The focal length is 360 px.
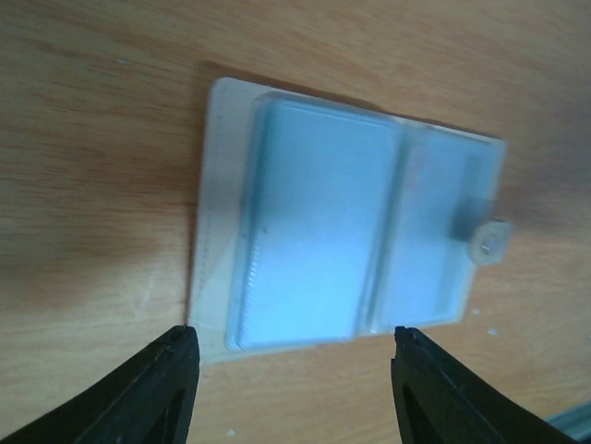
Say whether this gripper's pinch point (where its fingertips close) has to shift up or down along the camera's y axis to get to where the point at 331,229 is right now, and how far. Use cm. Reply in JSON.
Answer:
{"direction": "up", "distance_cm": 3.0}

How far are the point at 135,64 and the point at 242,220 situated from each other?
2.35 inches

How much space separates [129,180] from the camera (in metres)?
0.11

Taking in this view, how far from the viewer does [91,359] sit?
12.2 centimetres

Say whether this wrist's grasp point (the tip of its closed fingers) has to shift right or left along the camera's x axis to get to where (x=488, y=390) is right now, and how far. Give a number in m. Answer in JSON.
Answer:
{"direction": "right", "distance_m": 0.034}

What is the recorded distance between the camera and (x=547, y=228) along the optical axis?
236mm

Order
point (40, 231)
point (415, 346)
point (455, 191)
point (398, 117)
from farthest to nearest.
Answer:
point (455, 191) → point (398, 117) → point (40, 231) → point (415, 346)

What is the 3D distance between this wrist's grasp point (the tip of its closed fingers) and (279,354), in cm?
6.9

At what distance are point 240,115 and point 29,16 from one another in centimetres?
6.1

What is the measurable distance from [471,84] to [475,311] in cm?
13.3

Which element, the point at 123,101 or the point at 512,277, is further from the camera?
the point at 512,277

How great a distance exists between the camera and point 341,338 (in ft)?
0.54

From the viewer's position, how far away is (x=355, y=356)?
7.14 inches

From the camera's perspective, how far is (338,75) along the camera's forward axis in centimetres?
13.8

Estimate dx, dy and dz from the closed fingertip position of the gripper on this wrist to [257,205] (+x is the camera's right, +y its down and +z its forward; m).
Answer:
(-0.013, -0.039, 0.035)

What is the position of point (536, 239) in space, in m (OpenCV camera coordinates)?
(0.159, 0.013, 0.233)

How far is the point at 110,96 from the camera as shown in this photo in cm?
10.5

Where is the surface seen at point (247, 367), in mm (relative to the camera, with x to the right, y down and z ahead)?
(-19, 63, 153)

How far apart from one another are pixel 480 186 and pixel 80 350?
0.624 feet

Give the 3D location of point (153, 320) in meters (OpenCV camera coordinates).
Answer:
(-0.050, 0.036, 0.128)

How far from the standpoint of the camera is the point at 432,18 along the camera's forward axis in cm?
15.2

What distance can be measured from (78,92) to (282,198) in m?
0.07

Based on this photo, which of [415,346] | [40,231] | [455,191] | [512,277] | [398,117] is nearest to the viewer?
[415,346]

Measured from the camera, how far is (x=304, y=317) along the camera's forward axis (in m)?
0.15

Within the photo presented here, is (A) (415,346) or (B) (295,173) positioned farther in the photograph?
(B) (295,173)

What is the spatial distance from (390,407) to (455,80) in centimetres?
17.7
